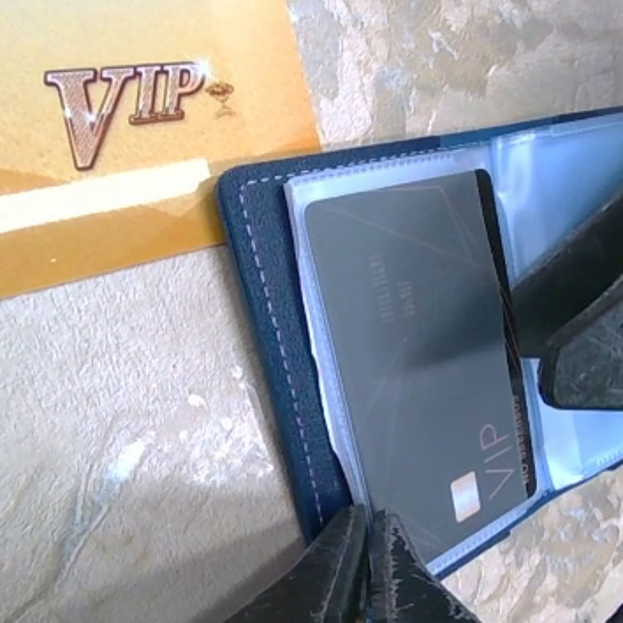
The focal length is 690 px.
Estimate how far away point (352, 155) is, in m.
0.14
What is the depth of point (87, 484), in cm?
11.7
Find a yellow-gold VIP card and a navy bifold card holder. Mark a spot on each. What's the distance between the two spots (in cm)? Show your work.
Yellow-gold VIP card: pixel (36, 136), depth ≈ 10.7 cm
Navy bifold card holder: pixel (381, 257), depth ≈ 14.4 cm
Offset across the image ≈ 5.4 cm
Depth offset = 14.4 - 10.7 = 3.7 cm
Distance = √(offset across the image² + depth offset²) = √(5.4² + 3.7²) = 6.5 cm
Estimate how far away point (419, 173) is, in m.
0.15
